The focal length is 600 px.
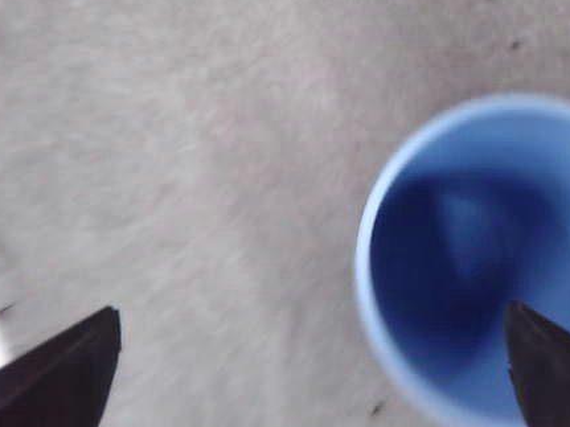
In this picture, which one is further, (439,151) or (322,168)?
(322,168)

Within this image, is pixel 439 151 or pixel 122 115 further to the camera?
pixel 122 115

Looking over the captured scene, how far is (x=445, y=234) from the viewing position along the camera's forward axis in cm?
25.1

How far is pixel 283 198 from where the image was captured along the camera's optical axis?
0.257 meters

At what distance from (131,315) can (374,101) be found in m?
0.138

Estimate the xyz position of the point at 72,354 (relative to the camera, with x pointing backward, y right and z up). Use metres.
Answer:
(-0.104, -0.036, -0.024)

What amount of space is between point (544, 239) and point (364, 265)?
9.7 cm

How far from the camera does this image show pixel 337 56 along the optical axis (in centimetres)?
25.9

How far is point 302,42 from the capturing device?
10.23 inches

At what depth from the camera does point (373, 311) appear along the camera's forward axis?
0.150 metres

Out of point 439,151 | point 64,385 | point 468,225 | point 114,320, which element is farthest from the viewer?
point 468,225

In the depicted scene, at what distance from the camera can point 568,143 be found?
16.1 centimetres

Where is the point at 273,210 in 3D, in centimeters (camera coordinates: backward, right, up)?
(-25.7, -0.5, 0.1)

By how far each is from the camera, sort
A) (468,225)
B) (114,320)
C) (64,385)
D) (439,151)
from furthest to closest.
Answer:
(468,225)
(439,151)
(114,320)
(64,385)

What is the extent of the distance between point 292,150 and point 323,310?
6.9 cm

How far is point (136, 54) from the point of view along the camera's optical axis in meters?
0.262

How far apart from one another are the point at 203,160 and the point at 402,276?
98mm

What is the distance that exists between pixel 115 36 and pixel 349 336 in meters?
0.164

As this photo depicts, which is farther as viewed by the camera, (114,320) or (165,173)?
(165,173)

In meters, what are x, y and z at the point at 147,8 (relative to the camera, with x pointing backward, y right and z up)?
(-0.263, -0.060, 0.090)

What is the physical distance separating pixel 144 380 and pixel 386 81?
16.3 cm

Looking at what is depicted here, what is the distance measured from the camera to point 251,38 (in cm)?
26.1

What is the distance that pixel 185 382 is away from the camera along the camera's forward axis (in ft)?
0.834
